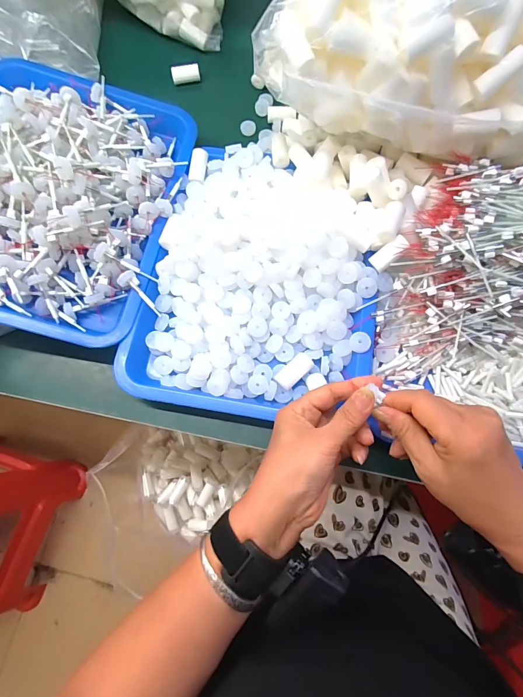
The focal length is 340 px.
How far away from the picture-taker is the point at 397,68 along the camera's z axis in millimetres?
294

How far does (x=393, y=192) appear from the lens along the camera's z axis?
355 millimetres

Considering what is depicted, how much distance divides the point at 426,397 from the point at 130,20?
73.0 centimetres

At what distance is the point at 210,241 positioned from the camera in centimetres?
36.9

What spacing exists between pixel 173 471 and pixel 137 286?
1.342ft

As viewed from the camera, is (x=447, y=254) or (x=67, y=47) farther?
(x=67, y=47)

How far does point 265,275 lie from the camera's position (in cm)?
36.5

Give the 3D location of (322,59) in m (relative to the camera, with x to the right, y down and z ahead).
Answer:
(0.056, -0.264, 0.314)

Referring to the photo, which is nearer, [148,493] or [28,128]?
[28,128]

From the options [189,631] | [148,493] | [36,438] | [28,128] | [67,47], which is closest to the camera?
[189,631]

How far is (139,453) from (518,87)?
29.04 inches

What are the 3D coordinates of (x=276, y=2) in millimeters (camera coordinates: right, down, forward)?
(13, -294, 292)

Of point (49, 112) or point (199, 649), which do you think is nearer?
point (199, 649)

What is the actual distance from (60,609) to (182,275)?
3.720ft

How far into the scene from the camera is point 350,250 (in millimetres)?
360

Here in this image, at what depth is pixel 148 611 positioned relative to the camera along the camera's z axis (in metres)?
0.252

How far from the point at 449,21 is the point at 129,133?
353 mm

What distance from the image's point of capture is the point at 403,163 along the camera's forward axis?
396 mm

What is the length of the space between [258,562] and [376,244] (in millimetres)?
315

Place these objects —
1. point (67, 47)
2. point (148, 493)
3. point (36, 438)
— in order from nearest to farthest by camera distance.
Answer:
point (67, 47) → point (148, 493) → point (36, 438)

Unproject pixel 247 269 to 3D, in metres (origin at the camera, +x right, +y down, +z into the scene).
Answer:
(-0.015, -0.086, 0.375)

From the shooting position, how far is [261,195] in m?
0.405

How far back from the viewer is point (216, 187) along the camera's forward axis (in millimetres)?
415
